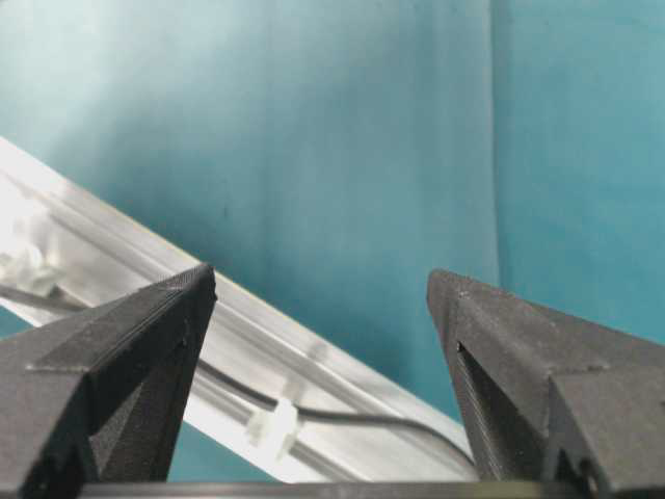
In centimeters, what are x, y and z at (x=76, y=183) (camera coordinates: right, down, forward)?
(-12.0, -3.6, 32.1)

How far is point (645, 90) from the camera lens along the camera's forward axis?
359 millimetres

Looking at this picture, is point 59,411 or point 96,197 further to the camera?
point 96,197

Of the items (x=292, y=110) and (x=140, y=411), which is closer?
(x=140, y=411)

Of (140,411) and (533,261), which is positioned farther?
(533,261)

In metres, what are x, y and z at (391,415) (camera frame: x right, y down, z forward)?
(0.028, 0.068, 0.296)

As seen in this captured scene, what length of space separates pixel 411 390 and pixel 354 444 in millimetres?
38

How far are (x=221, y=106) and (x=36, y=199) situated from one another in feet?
0.321

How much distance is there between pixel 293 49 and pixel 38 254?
0.159 metres

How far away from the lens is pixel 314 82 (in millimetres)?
342

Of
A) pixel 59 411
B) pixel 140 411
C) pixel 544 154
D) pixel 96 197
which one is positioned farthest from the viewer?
pixel 544 154

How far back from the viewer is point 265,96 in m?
0.338

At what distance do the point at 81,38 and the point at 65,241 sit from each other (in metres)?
0.113

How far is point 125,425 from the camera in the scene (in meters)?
0.112

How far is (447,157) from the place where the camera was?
34.0 centimetres

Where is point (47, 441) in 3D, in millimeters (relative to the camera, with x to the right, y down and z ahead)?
(-30, 19, 71)

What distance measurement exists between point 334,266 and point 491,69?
0.134m

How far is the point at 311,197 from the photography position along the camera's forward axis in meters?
0.331

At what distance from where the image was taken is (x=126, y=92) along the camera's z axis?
1.093 ft

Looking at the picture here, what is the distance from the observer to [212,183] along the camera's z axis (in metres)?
0.328

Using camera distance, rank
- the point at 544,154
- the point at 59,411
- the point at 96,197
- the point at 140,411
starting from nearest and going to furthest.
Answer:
the point at 59,411 < the point at 140,411 < the point at 96,197 < the point at 544,154

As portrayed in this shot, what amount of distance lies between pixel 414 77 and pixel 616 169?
0.377 feet

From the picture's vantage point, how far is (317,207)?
0.331 meters
